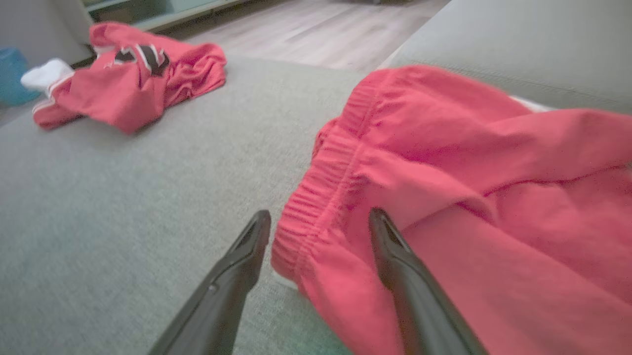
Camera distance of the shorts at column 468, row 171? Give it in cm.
approx. 12.7 centimetres
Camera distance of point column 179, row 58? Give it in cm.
approx. 31.4 centimetres
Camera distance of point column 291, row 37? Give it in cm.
approx. 161.8 centimetres
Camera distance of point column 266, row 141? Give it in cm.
approx. 20.9 centimetres
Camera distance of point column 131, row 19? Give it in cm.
approx. 156.5 centimetres
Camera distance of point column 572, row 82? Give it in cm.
approx. 34.7 centimetres
